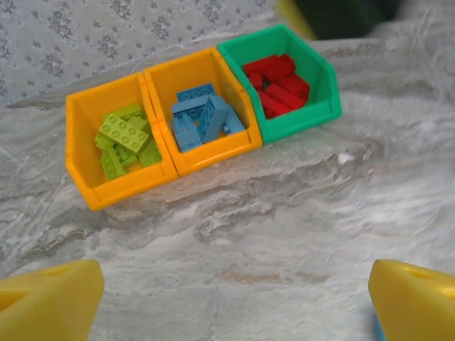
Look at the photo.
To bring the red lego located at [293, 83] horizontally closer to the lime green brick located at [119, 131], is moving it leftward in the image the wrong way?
no
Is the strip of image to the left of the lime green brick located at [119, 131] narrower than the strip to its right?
yes
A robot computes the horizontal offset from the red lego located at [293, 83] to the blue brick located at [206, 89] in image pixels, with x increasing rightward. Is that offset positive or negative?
negative
